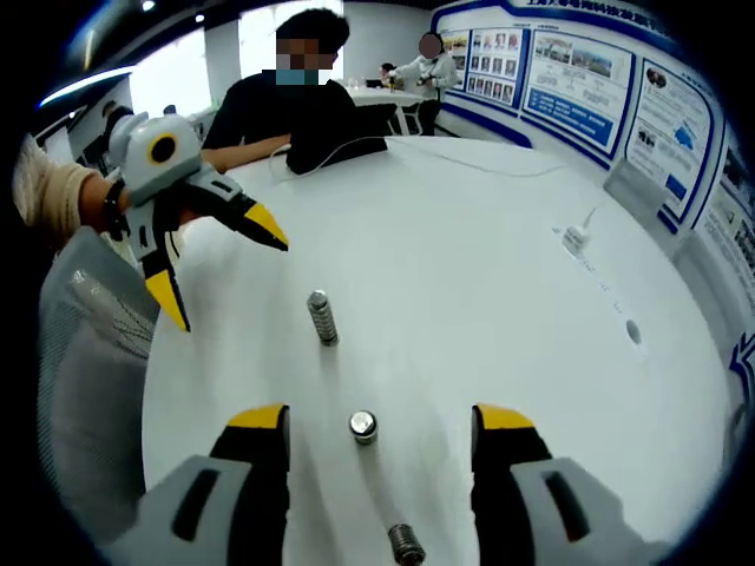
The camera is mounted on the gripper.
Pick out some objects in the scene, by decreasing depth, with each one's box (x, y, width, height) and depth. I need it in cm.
1. white table: [346, 87, 80, 49]; 144.3 cm
2. white power adapter: [562, 208, 35, 47]; 27.9 cm
3. white table: [143, 138, 586, 427]; 24.8 cm
4. metal bolt: [307, 290, 32, 55]; 16.1 cm
5. metal bolt: [349, 410, 29, 36]; 11.1 cm

